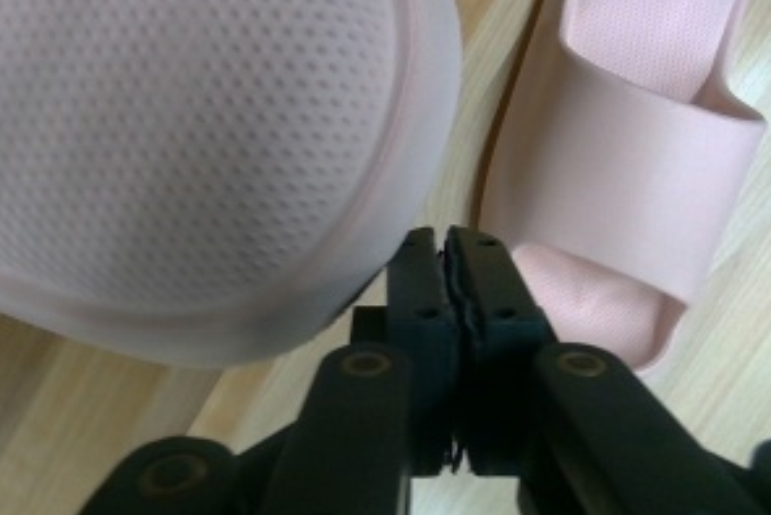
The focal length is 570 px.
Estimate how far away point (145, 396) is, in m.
0.301
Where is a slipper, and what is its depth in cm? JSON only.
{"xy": [628, 142], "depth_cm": 22.6}
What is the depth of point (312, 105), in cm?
10.7
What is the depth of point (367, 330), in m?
0.104
